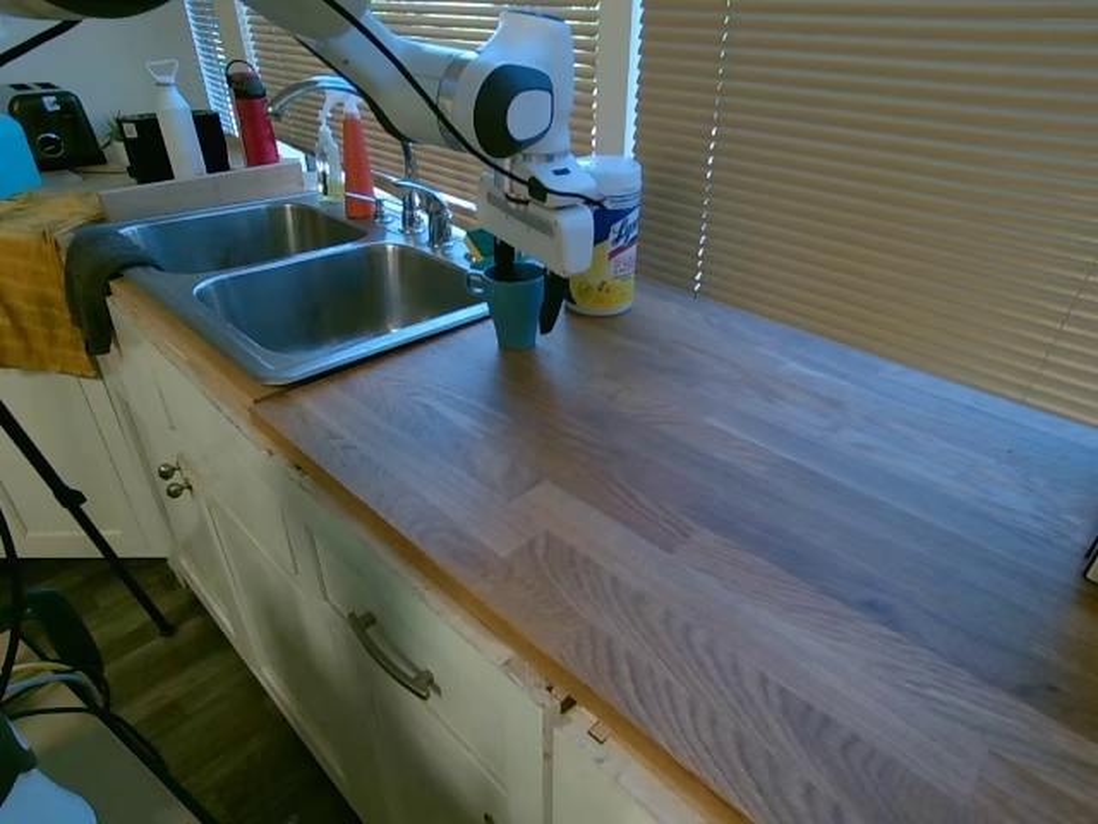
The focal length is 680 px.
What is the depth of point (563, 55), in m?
0.676
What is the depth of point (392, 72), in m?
0.651
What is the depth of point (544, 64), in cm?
66.1
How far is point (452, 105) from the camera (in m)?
0.626
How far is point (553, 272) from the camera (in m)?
0.782
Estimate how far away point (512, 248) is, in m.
0.858
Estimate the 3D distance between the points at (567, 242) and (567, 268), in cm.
3.0
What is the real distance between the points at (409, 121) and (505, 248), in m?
0.219
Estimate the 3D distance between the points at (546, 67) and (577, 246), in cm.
17.6
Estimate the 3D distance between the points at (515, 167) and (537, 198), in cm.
4.2
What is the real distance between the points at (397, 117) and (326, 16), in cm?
21.4
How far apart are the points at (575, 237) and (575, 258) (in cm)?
2.3
